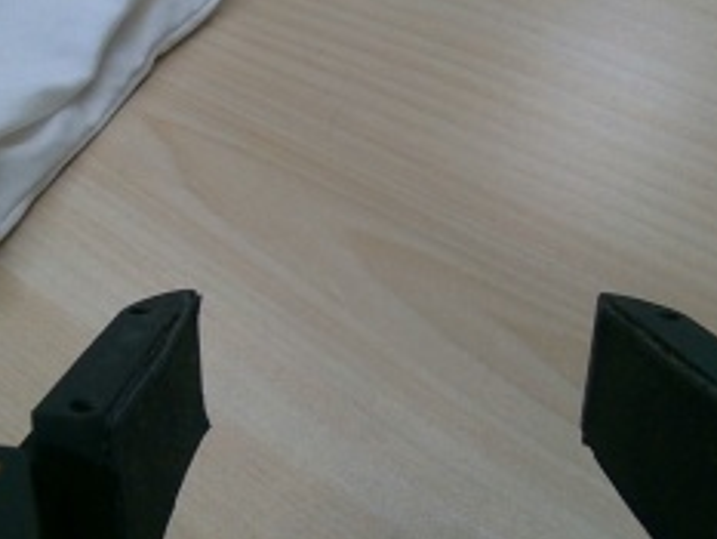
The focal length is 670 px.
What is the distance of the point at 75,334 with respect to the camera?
0.175m

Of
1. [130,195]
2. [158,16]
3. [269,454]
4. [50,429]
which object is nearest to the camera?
[50,429]

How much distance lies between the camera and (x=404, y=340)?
0.176 metres

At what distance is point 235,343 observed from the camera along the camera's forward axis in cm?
17.4

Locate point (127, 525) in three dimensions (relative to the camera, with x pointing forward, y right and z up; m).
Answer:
(0.068, -0.024, -0.027)

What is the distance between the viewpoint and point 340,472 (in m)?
0.155

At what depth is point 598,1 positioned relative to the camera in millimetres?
264

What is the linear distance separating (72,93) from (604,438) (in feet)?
0.627

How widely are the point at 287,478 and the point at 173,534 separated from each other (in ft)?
0.092

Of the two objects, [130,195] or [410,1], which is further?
[410,1]

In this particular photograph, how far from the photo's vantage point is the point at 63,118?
0.692 ft

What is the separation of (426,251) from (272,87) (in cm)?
8.6

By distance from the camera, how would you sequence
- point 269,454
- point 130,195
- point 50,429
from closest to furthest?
point 50,429 < point 269,454 < point 130,195

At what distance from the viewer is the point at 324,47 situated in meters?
0.246

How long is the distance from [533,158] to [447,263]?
0.169ft

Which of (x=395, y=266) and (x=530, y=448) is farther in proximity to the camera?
(x=395, y=266)

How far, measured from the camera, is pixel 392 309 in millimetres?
182

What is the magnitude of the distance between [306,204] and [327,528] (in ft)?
0.313

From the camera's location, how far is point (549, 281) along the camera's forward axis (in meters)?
0.189

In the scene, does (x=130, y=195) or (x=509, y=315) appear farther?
(x=130, y=195)

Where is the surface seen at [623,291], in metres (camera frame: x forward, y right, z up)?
(0.188, 0.073, -0.006)

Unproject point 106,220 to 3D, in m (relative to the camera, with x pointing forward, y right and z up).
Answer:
(0.197, -0.075, 0.015)

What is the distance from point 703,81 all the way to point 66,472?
0.800ft
